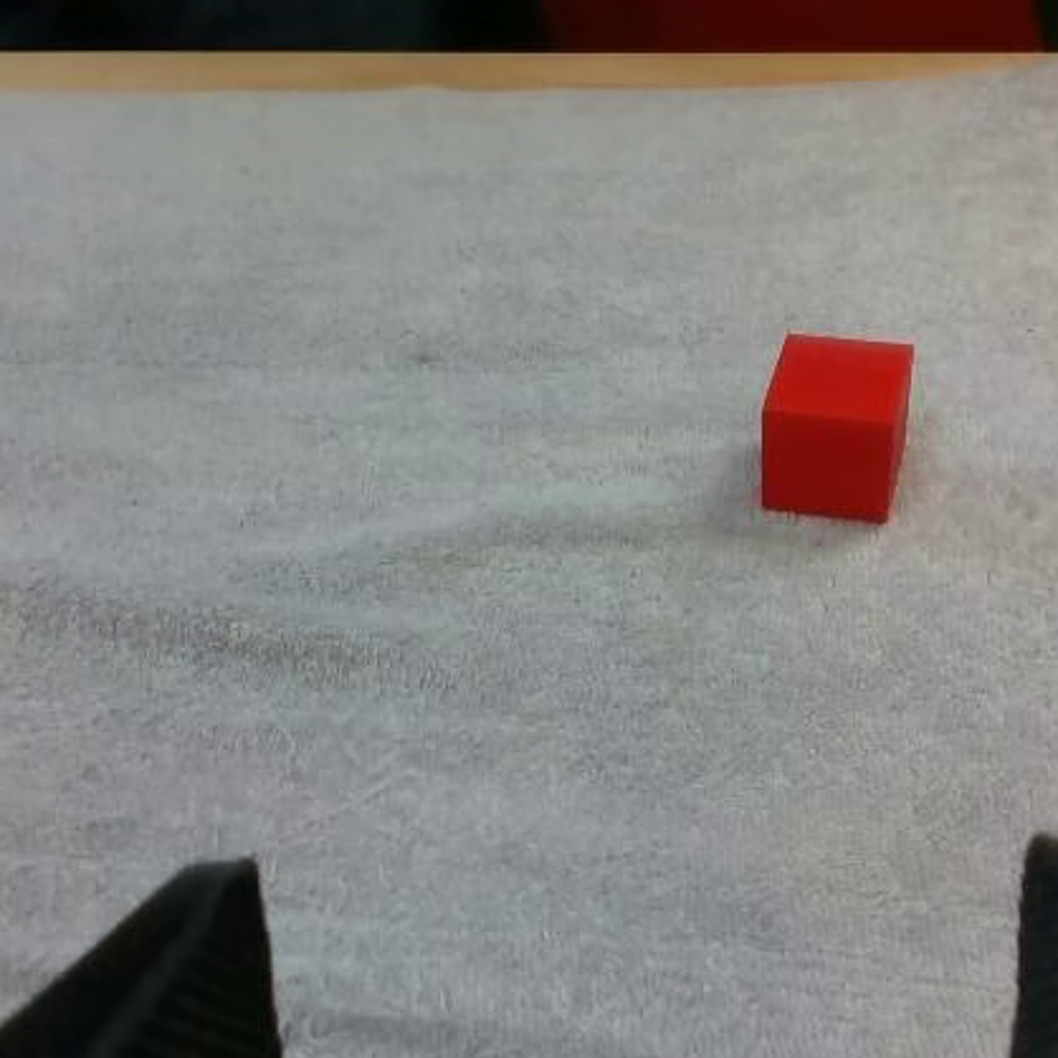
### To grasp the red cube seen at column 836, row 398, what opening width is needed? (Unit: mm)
Looks like 43 mm.

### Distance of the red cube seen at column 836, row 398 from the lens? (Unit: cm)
I'd estimate 46.3 cm.

